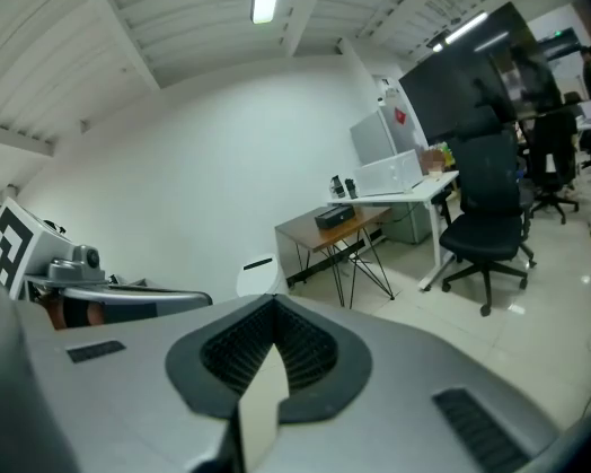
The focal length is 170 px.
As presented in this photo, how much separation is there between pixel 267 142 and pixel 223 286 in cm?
163.5

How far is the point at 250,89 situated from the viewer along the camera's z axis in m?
1.47

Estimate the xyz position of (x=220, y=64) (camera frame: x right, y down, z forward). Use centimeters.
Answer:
(-83.3, -200.9, 129.2)

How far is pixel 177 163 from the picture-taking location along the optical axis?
138.9cm

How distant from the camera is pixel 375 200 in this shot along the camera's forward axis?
125.6 centimetres

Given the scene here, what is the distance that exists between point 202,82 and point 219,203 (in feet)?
4.75

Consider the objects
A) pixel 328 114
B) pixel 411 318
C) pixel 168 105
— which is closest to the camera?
pixel 411 318

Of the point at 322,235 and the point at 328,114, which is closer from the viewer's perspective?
the point at 322,235

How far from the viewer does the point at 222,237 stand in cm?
166.0

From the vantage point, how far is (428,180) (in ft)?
3.69

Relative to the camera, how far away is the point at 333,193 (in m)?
1.92

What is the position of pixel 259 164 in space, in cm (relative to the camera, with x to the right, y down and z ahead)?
(-36.4, -75.5, 165.2)

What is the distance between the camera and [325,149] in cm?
184.6

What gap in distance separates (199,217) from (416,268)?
2160 mm

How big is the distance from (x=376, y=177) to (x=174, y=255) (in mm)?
2030

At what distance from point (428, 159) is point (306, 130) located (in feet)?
4.22

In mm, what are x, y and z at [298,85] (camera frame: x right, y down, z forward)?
(87, -1826, 1618)

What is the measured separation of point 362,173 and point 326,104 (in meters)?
1.20

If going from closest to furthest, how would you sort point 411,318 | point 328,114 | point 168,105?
point 411,318 → point 168,105 → point 328,114

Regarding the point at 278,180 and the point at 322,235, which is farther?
the point at 278,180

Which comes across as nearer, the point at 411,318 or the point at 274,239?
the point at 411,318

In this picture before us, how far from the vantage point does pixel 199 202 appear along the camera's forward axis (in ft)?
5.02

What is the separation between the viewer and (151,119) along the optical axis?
119.2cm
